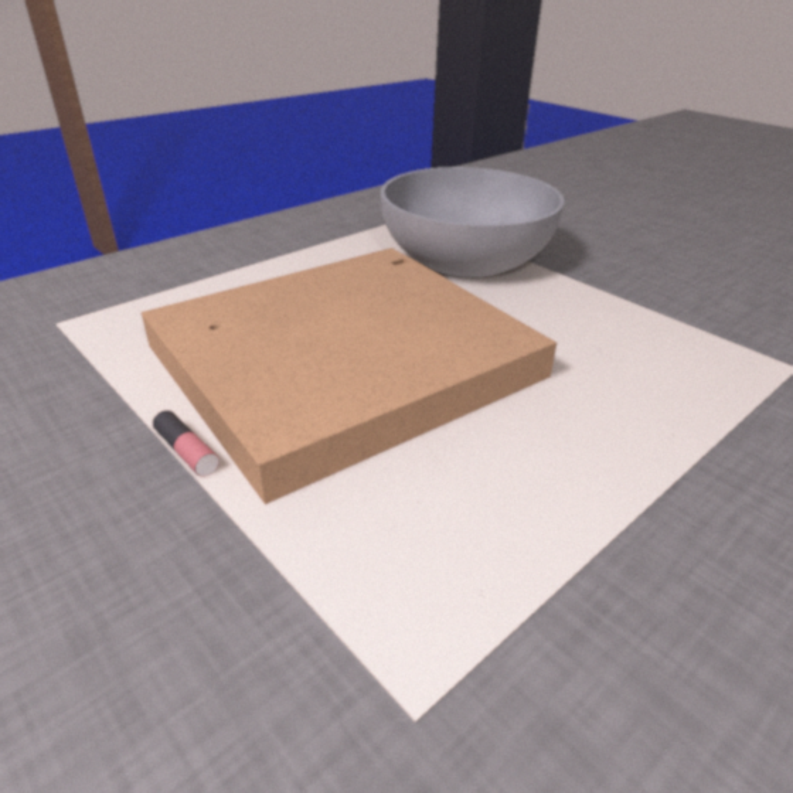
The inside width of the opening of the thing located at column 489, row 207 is 15.0 centimetres.
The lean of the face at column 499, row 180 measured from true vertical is 4 degrees.
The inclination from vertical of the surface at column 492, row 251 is 18 degrees.
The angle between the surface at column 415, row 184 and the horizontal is 84 degrees.
